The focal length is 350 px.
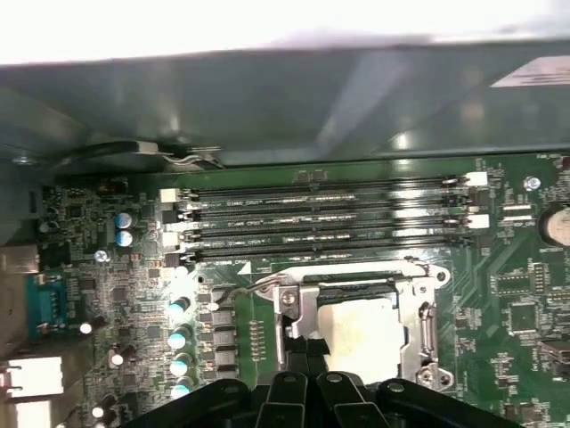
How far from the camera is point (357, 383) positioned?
0.371 ft

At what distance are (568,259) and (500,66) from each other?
6.82 inches

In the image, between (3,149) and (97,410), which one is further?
(97,410)

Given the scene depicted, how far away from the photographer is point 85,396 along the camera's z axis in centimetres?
18.5

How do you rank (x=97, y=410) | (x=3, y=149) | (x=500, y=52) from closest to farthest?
(x=500, y=52)
(x=3, y=149)
(x=97, y=410)

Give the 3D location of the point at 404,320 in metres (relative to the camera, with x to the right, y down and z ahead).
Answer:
(0.062, 0.053, 0.183)

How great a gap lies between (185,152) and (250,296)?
0.265 feet

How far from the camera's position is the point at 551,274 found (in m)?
0.192

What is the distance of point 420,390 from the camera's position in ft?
0.353

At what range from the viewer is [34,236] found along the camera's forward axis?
0.564 feet

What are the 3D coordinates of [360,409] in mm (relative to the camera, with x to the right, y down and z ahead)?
(20, 51, 92)

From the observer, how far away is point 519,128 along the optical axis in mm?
136

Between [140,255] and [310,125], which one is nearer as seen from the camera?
[310,125]

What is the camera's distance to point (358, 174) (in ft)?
0.613

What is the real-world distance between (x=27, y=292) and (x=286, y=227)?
13.3 centimetres

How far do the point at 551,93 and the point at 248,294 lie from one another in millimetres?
150

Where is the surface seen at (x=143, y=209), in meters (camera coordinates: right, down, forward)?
(-0.074, -0.004, 0.185)

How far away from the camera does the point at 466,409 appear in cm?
9.7

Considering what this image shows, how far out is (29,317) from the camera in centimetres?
17.2

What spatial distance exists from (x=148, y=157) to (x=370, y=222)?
114 mm

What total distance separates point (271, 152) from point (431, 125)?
0.232 feet

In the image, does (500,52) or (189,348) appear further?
(189,348)

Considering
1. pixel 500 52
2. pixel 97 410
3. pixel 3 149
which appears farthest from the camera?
pixel 97 410
